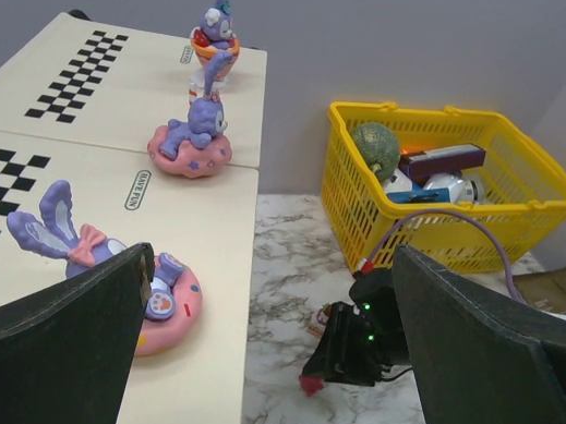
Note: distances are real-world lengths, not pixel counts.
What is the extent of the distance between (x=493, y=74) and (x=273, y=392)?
78.7cm

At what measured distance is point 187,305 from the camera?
23.4cm

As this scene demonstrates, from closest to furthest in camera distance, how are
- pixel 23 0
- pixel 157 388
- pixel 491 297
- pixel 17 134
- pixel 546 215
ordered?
pixel 491 297
pixel 157 388
pixel 17 134
pixel 23 0
pixel 546 215

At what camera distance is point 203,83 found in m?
0.440

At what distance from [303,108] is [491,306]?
0.809m

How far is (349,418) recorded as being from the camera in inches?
25.78

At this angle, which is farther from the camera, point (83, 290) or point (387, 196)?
point (387, 196)

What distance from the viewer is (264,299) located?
2.565 ft

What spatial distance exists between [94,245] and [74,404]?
0.126 m

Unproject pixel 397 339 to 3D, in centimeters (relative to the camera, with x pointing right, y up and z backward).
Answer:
(13.7, -15.3, -51.2)

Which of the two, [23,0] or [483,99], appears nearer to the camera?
[23,0]

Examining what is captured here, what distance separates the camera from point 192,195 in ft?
1.058

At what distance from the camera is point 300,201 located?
3.258 feet

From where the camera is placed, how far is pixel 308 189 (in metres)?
1.027

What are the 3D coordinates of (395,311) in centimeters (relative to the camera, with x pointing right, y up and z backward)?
(13.1, -11.5, -49.8)

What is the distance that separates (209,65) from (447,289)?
252mm

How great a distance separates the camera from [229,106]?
1.369 feet

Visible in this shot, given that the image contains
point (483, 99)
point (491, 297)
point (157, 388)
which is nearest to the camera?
point (491, 297)

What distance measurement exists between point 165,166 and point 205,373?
160 millimetres

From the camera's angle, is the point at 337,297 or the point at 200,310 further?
the point at 337,297

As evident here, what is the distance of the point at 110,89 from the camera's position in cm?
40.8

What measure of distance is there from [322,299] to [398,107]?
1.448ft

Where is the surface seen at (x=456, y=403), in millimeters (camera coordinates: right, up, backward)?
(38, -42, -94)
